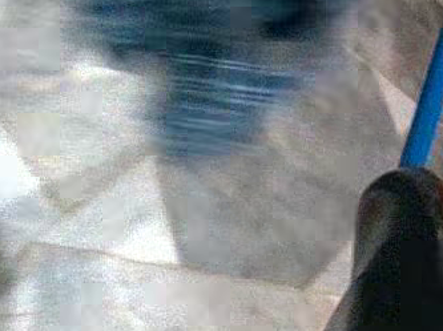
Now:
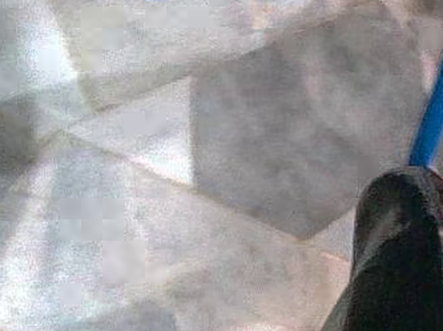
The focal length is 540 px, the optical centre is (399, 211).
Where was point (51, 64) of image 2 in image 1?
[7, 177]
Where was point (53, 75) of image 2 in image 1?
[13, 187]
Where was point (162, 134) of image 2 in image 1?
[138, 219]
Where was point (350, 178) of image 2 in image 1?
[336, 215]
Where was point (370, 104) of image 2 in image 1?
[337, 137]
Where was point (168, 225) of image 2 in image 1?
[163, 309]
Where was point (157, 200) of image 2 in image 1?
[147, 286]
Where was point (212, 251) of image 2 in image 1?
[214, 324]
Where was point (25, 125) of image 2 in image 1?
out of view
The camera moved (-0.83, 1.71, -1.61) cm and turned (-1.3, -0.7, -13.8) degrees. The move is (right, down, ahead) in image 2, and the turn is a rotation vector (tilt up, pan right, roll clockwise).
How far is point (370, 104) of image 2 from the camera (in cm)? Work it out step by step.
In image 1: (337, 137)
Lens distortion: small
Without the rotation = (337, 137) rotated by (1.3, 0.7, 13.8) degrees = (364, 113)
Disparity in y = 113 - 104 = 9 px, too small to triangulate
Depth ≈ 88.4 cm
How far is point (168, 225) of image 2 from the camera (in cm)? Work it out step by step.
In image 1: (163, 309)
Lens distortion: small
Without the rotation = (163, 309) rotated by (1.3, 0.7, 13.8) degrees = (156, 238)
Disparity in y = 238 - 225 = 13 px
Pixels from centre = 238 - 211 = 27 px
Depth = (focal length · move down - pixels from centre · move ahead) / disparity = (540 · 1.71 - 27 · (-1.61)) / 13 = (923.4 - (-43.47)) / 13 = 966.87 / 13 = 74.4 cm
